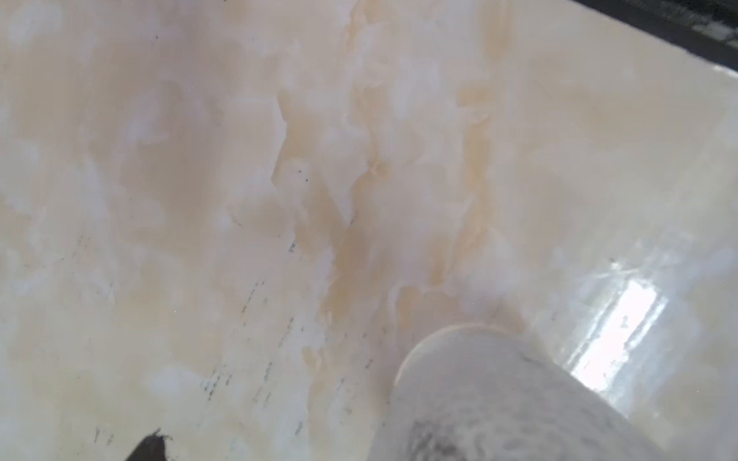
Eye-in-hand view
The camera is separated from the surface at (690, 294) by 14.5 centimeters.
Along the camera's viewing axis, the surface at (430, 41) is 14.3 centimeters out.
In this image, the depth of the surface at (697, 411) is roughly 14.8 centimeters.
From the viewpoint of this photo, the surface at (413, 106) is 14.5 centimeters away.
